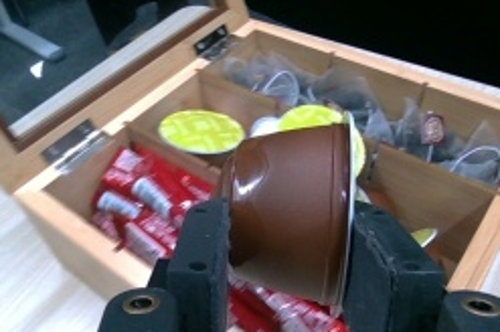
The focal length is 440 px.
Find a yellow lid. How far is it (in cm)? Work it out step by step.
Location: (201, 130)
Endpoints: (158, 131), (243, 131)
Apparent size = 243 - 158 = 85 px
Actual size: about 5.4 cm
Depth = focal length * actual size / apparent size = 440 * 5.4 / 85 = 28.0 cm
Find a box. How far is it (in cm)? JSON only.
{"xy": [45, 156], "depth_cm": 26.0}
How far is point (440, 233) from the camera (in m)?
0.262
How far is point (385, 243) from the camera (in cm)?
8.6
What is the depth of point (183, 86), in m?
0.308
